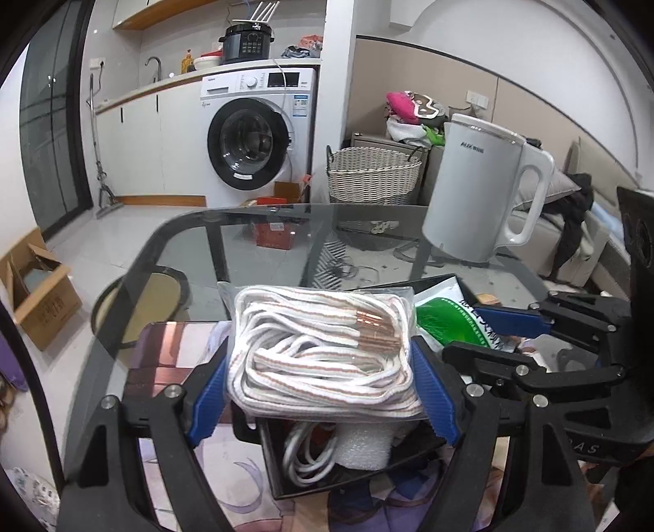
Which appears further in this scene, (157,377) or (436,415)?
(157,377)

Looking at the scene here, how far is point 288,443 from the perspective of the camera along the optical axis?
0.099 meters

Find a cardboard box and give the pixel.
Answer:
(37,295)

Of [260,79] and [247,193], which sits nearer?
[260,79]

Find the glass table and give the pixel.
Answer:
[245,246]

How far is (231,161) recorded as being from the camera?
114.4cm

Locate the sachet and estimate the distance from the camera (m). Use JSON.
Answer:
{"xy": [450, 323], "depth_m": 0.142}

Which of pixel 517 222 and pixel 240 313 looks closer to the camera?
pixel 240 313

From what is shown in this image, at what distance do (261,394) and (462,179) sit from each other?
37.3 cm

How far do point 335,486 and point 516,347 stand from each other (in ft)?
0.495

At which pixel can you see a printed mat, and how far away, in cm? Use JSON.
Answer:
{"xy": [164, 356], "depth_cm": 18.8}

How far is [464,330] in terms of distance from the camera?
0.138 meters

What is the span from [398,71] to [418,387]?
1.820 meters

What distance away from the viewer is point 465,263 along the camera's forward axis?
14.30 inches

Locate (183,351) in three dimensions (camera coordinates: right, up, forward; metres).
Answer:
(-0.131, -0.073, 0.196)

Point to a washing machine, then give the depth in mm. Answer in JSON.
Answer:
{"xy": [254, 139], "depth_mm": 1191}

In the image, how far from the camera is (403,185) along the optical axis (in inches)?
39.50

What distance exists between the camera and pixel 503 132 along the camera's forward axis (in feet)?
0.794

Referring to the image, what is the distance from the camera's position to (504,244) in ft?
1.112

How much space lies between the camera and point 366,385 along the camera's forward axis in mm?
93

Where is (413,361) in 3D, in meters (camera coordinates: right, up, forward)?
(0.038, -0.039, 0.100)

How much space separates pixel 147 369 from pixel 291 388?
0.178 metres

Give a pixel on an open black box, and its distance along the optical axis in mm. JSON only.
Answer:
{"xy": [286, 471], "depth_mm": 87}
